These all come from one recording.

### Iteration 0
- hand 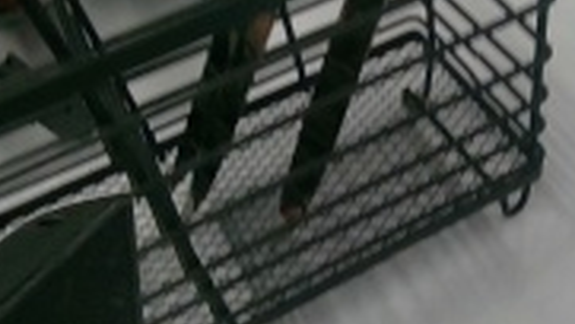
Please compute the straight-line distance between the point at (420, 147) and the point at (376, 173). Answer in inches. About 0.8in.
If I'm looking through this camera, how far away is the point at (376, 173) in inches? About 10.0in.
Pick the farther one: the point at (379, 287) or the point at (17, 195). The point at (17, 195).

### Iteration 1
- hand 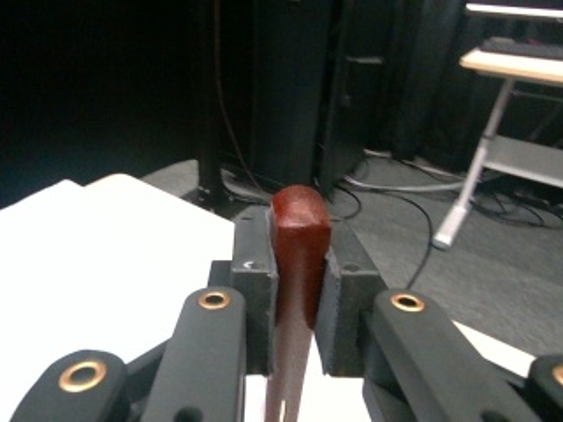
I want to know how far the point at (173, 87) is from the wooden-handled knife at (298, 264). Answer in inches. About 59.2in.
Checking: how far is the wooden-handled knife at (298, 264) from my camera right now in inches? About 3.3in.

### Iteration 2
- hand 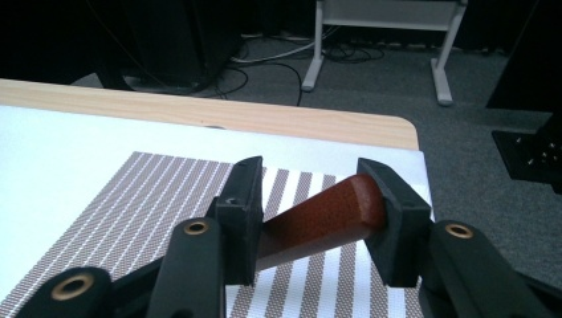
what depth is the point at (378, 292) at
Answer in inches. About 7.9in.
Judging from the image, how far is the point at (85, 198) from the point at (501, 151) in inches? About 62.0in.
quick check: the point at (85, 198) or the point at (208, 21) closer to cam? The point at (85, 198).
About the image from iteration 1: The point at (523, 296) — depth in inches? About 59.0in.
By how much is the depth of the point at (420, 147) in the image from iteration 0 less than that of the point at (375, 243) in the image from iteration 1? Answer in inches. 56.0in.
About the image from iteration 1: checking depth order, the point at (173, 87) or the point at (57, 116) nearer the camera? The point at (57, 116).
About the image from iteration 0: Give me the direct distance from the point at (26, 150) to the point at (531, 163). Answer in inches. About 8.2in.
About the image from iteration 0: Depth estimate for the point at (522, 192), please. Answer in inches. About 9.1in.
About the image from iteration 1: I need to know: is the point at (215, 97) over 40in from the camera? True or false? True.
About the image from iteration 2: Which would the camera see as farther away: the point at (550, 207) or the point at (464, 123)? The point at (464, 123).
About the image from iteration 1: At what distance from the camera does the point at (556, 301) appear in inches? About 58.7in.
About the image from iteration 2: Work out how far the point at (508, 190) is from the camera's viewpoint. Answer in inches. About 46.0in.
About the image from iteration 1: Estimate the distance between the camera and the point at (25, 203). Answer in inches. About 21.2in.
